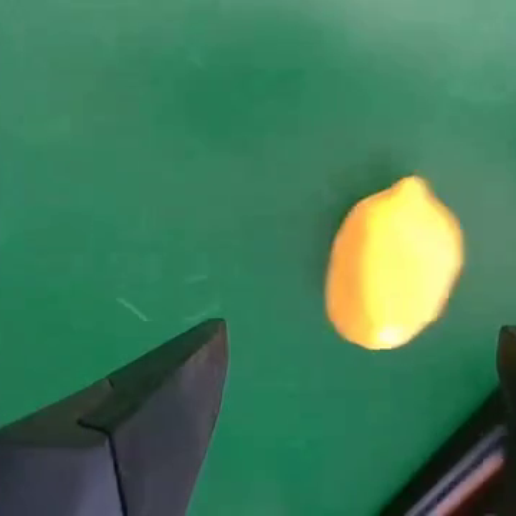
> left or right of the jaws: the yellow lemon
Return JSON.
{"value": "right"}
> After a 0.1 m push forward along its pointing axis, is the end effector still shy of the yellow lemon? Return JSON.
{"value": false}
